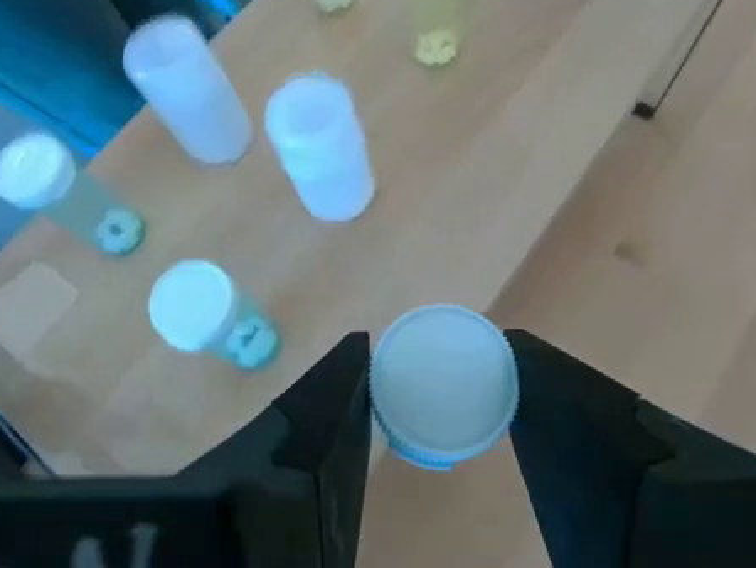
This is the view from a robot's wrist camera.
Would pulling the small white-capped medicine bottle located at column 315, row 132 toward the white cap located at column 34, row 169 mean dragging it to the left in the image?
yes
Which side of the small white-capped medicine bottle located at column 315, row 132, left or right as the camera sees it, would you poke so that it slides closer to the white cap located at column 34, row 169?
right
